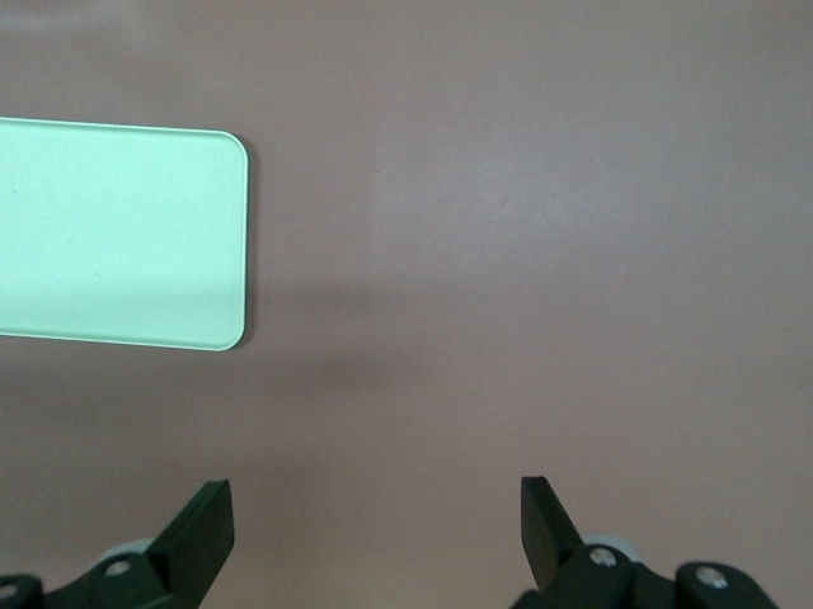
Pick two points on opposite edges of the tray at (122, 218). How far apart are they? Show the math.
True span ≈ 26.7 cm
Edges: (114, 341), (128, 126)
Span in pixels = √((128 - 114)² + (341 - 126)²) = 215 px
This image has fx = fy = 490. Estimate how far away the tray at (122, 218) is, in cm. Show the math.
Depth = focal length · true span / span in pixels = 490 · 26.7 / 215 = 60.9 cm
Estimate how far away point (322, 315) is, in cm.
61.2
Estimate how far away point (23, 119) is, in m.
0.587
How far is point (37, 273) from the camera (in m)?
0.611
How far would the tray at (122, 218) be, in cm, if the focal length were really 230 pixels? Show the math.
Depth = focal length · true span / span in pixels = 230 · 26.7 / 215 = 28.6 cm
